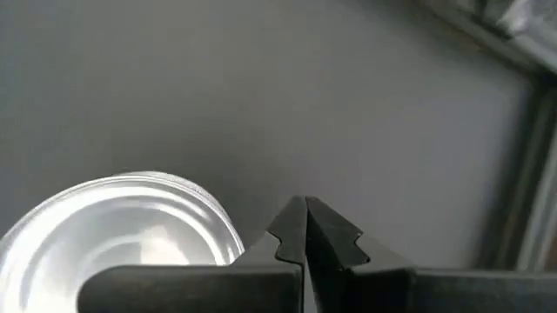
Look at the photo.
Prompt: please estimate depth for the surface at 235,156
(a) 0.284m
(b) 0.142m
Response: (b)

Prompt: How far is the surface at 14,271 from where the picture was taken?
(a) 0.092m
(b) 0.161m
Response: (a)

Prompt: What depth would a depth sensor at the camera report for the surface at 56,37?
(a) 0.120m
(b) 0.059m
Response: (a)

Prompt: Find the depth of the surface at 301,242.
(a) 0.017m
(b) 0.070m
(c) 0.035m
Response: (b)

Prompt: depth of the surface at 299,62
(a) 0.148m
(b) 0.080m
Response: (a)

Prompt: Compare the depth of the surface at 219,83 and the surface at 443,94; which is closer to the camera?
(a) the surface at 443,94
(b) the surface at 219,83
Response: (b)

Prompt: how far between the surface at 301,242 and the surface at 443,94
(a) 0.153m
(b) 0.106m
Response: (a)

